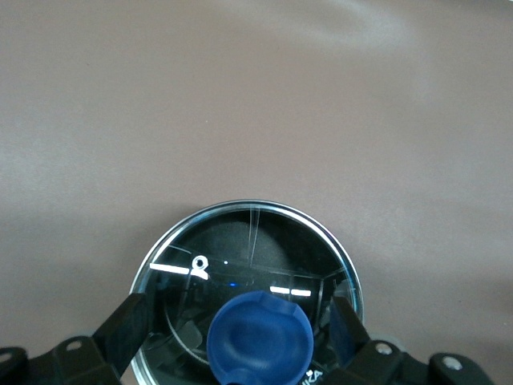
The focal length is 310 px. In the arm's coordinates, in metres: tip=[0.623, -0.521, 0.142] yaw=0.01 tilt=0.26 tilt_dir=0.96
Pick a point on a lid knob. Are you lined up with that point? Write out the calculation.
Lid knob: pixel (261, 341)
Spot straight below the gripper: (238, 311)
Gap right in the picture ≈ 0.012 m
Gap up in the picture ≈ -0.016 m
Picture right, in the arm's axes = (cos(yaw), sin(yaw)) = (cos(0.01), sin(0.01)) = (1.000, 0.010)
Picture up, in the arm's axes = (-sin(yaw), cos(yaw)) = (-0.010, 1.000)
Move = gap right × picture right + gap up × picture up = 0.012 × (1.000, 0.010) + (-0.016) × (-0.010, 1.000) = (0.012, -0.016) m
Target = tip + move = (0.623, -0.521) + (0.012, -0.016) = (0.635, -0.537) m
Length of the move = √(0.012² + (-0.016)²) = 0.02000 m
Lined up (within 0.02 m)? 0.02000 ≥ 0.02, so no
